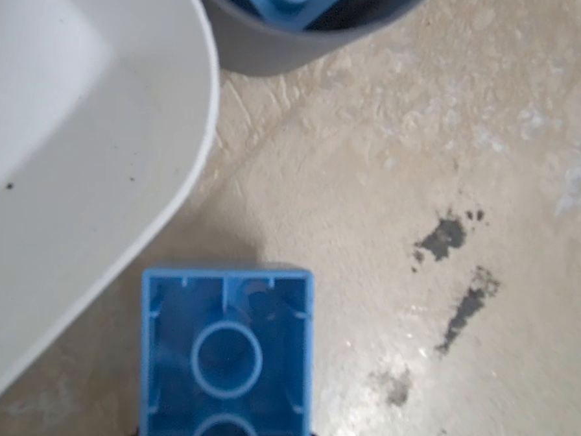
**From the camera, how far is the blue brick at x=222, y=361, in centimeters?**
8.6 cm

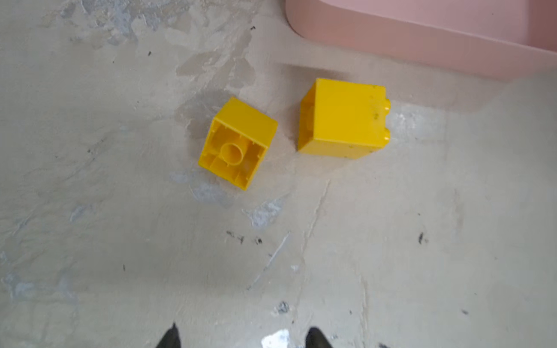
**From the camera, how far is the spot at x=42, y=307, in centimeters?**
14.2 cm

